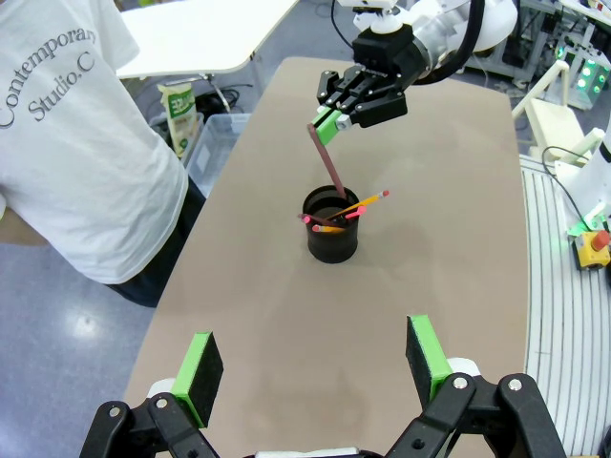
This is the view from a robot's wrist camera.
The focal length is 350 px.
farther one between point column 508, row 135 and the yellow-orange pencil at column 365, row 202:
Point column 508, row 135.
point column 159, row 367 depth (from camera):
491 mm.
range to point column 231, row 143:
2000 mm.
